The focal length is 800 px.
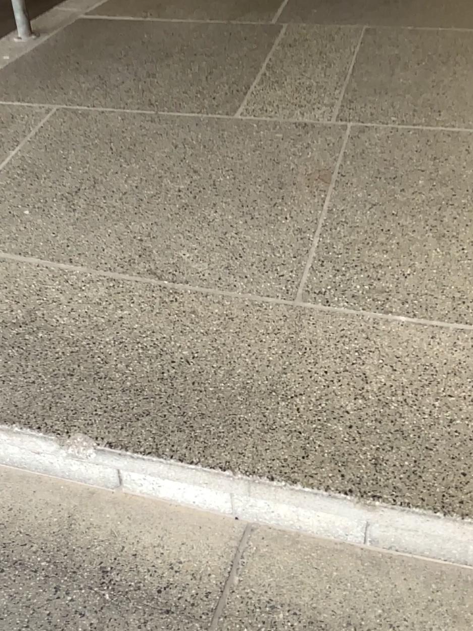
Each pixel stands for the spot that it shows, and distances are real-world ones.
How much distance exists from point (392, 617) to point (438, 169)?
102cm

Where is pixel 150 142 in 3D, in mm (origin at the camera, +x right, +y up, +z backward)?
(-206, 412, -1922)

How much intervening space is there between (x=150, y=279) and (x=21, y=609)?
24.4 inches

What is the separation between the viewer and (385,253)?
151 centimetres

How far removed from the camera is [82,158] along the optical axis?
6.14 ft

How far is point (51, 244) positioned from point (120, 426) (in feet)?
1.77

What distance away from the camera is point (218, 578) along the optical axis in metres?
1.14

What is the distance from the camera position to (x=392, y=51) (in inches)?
91.9

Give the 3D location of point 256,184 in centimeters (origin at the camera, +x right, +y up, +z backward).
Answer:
(4, 28, -174)

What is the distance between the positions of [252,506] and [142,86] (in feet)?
4.60

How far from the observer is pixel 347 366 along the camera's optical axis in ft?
4.14

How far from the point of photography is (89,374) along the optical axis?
1274 millimetres

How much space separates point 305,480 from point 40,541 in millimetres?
420

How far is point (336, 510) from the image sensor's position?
44.2 inches

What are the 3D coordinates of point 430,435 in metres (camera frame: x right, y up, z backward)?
(0.28, -0.17, -1.14)

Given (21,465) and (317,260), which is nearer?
(21,465)

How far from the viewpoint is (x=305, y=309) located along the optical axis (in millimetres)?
1380

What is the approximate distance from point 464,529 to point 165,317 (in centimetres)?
60

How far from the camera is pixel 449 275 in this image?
4.74 feet
